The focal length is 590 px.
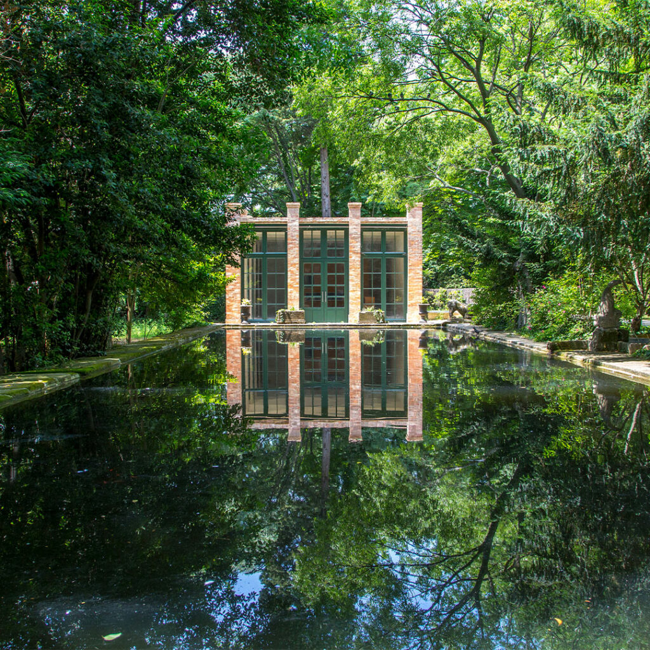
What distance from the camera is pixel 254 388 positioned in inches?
340

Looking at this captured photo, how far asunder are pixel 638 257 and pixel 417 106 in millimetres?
10868

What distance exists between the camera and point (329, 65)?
1538 cm

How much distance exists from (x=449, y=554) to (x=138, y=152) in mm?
8090

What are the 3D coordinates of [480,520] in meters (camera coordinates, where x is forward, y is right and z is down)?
(3.39, 0.90, 1.13)

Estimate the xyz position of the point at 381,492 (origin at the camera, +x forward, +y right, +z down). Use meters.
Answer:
(3.87, 0.37, 1.10)

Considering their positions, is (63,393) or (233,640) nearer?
(233,640)

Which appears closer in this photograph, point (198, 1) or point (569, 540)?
point (569, 540)

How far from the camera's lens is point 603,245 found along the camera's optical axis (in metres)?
11.4

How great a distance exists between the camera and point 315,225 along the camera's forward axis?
89.4 feet

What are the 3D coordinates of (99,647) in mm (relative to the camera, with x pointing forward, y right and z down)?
(2184, -838, 1203)

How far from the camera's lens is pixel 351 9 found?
17.5 m

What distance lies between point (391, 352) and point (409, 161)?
9.92 meters

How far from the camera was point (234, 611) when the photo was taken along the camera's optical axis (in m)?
2.43

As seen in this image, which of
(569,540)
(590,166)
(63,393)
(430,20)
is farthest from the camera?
(430,20)

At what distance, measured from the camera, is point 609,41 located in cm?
1228

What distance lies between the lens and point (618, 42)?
12.2 metres

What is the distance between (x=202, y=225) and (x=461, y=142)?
42.7 feet

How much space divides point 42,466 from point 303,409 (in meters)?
3.06

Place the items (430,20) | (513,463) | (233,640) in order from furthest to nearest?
(430,20)
(513,463)
(233,640)

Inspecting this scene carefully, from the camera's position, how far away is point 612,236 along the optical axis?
11281 millimetres

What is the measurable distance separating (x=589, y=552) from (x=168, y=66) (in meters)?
11.3

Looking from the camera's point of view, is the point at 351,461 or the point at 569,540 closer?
the point at 569,540
